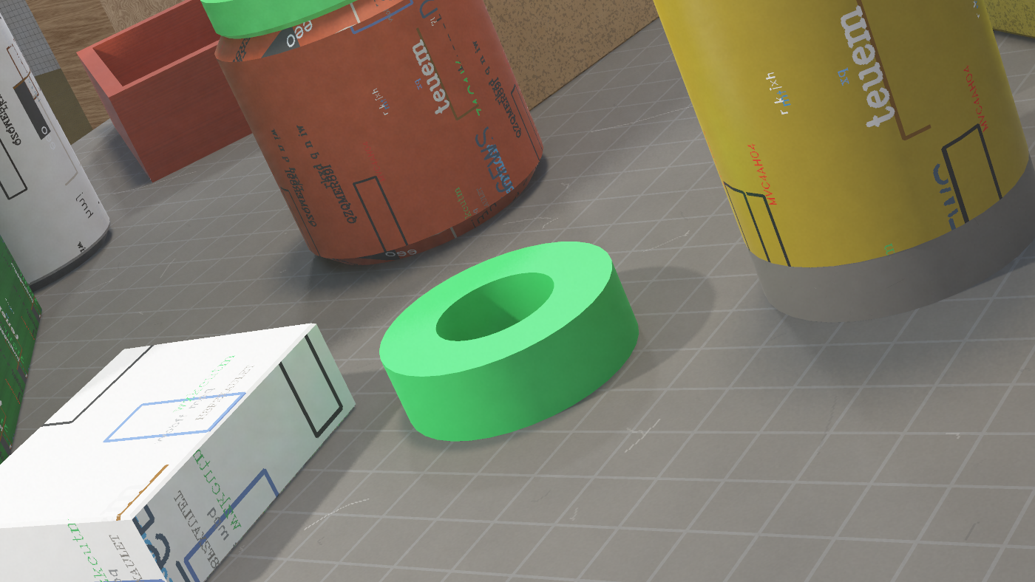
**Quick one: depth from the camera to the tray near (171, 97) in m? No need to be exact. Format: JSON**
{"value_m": 0.75}

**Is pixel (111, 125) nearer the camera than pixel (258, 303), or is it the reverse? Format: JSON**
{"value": "pixel (258, 303)"}

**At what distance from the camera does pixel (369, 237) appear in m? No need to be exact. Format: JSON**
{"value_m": 0.55}

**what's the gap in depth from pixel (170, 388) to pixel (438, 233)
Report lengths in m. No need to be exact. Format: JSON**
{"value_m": 0.09}

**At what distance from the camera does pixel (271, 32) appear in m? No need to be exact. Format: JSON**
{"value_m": 0.53}

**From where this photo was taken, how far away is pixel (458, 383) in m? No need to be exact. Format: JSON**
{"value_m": 0.43}

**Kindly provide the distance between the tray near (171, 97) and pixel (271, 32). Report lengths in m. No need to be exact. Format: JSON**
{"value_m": 0.22}

